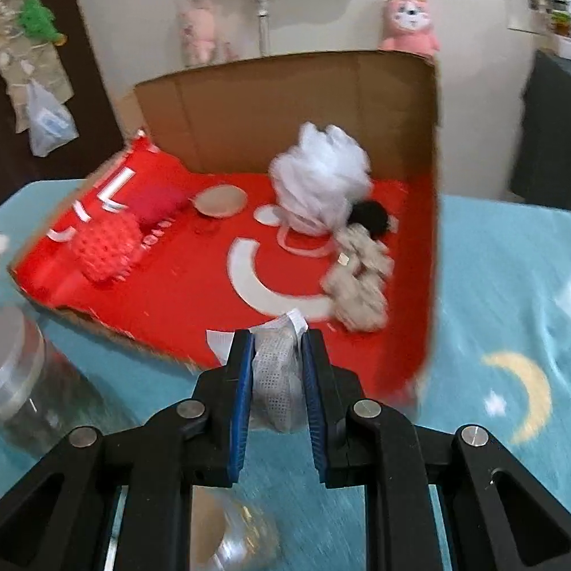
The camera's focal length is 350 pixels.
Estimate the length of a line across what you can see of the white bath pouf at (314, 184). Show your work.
True span ~ 9.8 cm
Opposite edges: (284, 221), (353, 139)
Apparent span = sqrt((353 - 284)**2 + (221 - 139)**2) = 107 px
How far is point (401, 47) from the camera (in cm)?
89.8
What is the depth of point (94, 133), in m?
1.512
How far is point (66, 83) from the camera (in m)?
1.277
